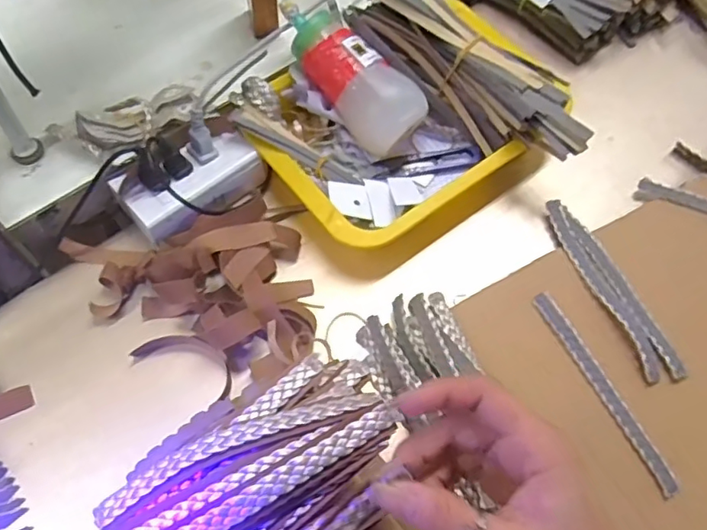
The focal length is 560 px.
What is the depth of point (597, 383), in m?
0.434
